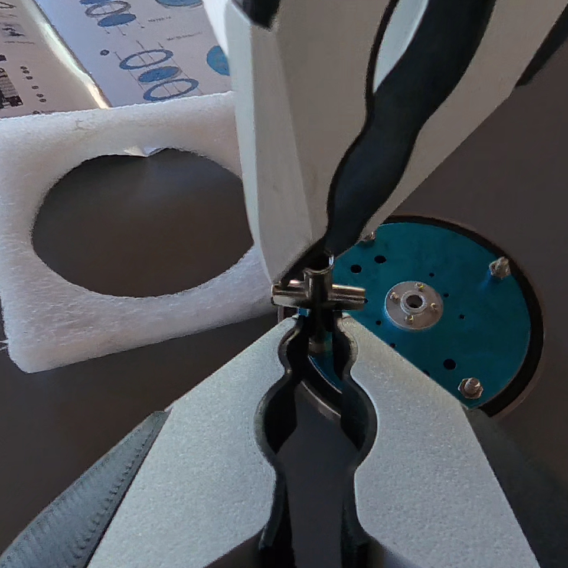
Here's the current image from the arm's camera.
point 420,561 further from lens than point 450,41 no
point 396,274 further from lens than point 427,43 yes
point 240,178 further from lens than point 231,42 yes
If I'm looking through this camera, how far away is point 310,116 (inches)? approx. 3.6 inches
